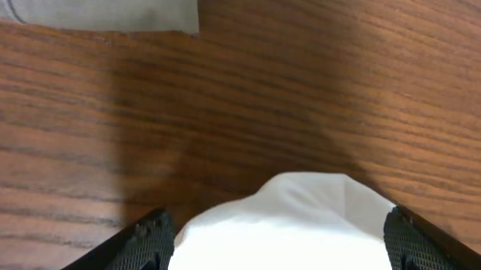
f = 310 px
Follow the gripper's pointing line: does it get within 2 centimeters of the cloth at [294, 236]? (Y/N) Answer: N
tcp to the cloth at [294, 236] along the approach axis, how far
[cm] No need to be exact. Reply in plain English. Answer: Estimated 3 centimeters.
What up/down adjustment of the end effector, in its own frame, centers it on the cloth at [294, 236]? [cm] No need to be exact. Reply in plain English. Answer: It's 4 centimeters down in the gripper's frame.
